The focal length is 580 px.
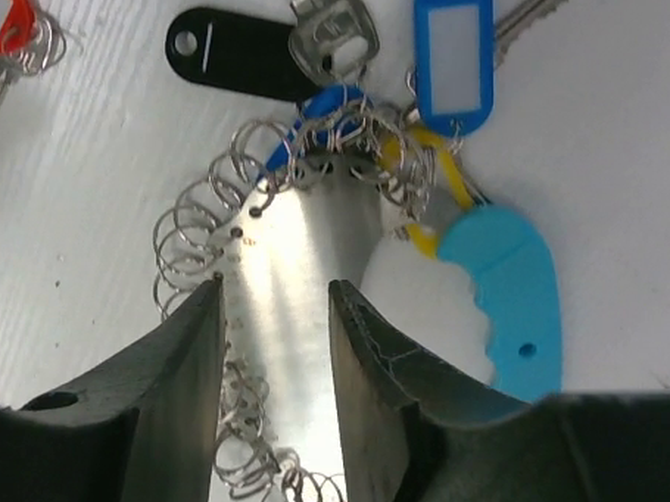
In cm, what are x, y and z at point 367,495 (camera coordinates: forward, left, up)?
(8.1, -0.4, -3.3)

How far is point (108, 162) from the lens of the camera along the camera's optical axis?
178 millimetres

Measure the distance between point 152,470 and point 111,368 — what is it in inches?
1.15

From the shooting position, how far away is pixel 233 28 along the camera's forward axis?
0.528ft

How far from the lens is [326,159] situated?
179mm

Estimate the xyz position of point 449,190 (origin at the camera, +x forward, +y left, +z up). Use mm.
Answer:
(188, -37, 20)

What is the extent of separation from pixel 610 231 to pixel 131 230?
0.161 metres

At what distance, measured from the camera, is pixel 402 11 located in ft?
0.540

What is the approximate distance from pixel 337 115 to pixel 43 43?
0.090 metres

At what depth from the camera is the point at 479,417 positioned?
0.069m

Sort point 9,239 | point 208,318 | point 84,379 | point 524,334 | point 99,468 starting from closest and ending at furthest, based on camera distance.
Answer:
point 99,468 < point 84,379 < point 208,318 < point 9,239 < point 524,334

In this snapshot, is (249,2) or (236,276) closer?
(249,2)

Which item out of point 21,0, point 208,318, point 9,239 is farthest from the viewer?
point 9,239

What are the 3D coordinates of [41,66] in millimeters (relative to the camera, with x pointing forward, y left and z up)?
(164, 88, 56)

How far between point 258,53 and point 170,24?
0.089 feet

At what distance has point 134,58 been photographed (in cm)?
16.5

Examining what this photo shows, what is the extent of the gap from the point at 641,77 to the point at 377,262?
9.8cm

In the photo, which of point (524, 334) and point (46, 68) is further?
point (524, 334)

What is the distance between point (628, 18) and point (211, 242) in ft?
0.472

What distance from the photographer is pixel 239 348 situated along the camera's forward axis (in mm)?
210

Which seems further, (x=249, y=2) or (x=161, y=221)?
(x=161, y=221)

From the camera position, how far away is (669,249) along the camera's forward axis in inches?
8.07

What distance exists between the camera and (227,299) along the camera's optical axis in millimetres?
204
